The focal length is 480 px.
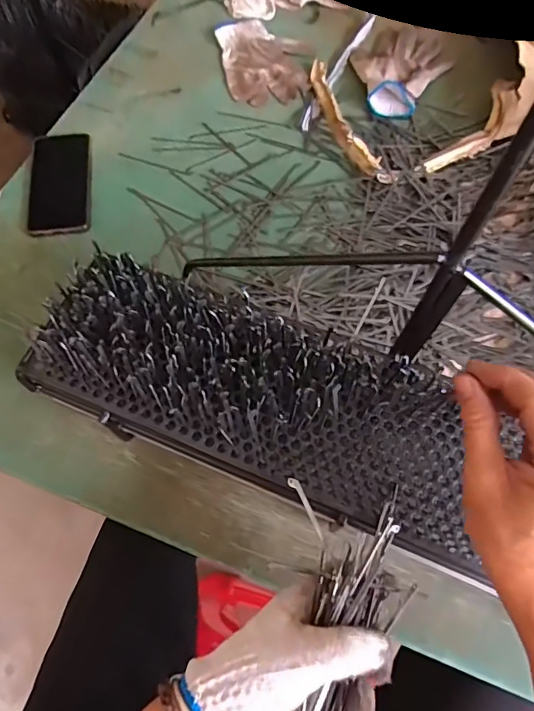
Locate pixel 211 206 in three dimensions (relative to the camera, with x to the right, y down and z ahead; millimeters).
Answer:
(-71, -190, 607)

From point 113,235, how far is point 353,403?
368 millimetres

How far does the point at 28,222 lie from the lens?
583 millimetres

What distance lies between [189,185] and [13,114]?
120.0 cm

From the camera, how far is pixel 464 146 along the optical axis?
0.622 m

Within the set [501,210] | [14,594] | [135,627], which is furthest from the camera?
[14,594]

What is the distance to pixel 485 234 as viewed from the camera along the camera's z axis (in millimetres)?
571

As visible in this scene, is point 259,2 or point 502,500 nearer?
point 502,500

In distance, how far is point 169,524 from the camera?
43.5 cm

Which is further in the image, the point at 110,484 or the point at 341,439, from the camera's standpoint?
the point at 110,484

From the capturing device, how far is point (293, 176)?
63.5 cm

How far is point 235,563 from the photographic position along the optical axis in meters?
0.430

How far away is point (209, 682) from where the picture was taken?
276 millimetres

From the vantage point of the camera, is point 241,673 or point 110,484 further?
point 110,484

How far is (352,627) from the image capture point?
297mm

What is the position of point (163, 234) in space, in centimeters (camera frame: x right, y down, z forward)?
(-12.8, -15.0, 58.8)

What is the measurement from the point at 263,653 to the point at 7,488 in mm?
927

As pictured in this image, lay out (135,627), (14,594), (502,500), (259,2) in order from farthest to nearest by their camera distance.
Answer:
1. (14,594)
2. (259,2)
3. (135,627)
4. (502,500)

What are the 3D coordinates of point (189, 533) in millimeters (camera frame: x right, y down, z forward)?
(-70, 163, 435)

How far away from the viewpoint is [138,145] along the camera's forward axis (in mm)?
658

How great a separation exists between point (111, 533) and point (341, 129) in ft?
1.870

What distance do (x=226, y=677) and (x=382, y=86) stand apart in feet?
2.317

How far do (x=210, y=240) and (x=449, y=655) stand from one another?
49.5 centimetres
